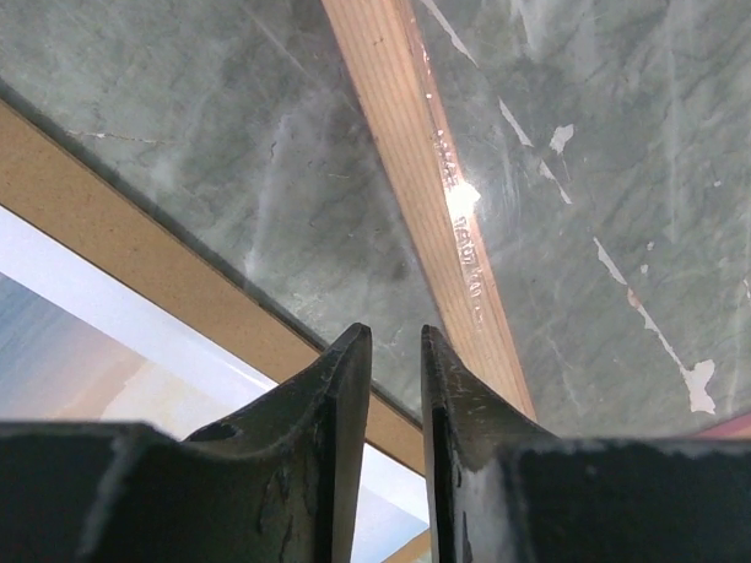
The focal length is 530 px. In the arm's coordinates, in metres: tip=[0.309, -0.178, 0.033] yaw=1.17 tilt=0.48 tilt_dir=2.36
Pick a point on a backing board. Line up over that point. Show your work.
Backing board: pixel (43, 207)
Where the gripper would land: (383, 296)
Error right in the image ≈ -0.088 m
Error up in the image ≈ 0.036 m
Image right, in the arm's axes = (cos(yaw), sin(yaw)) = (cos(1.17), sin(1.17)) = (0.390, 0.921)
Image up, in the arm's axes = (-sin(yaw), cos(yaw)) = (-0.921, 0.390)
Move = error right · image right + error up · image up = -0.088 · (0.390, 0.921) + 0.036 · (-0.921, 0.390) = (-0.067, -0.067) m
Target = tip + move = (0.309, -0.178) + (-0.067, -0.067) = (0.242, -0.245) m
Distance to move = √((-0.067)² + (-0.067)²) = 0.095 m
Lined up already (within 0.02 m)? 0.095 ≥ 0.02, so no
